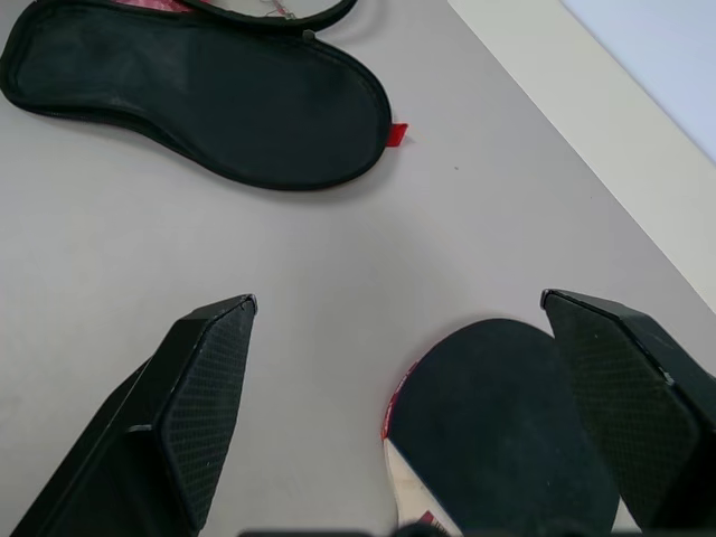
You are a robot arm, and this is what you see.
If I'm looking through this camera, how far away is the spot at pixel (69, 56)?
22 cm.

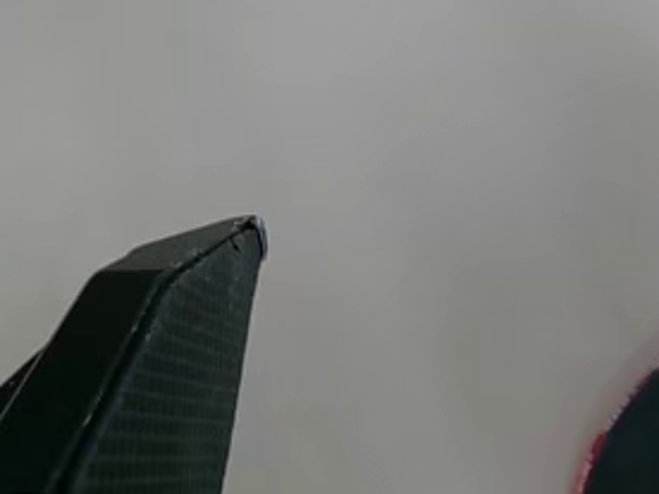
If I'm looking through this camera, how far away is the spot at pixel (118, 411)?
7 cm.

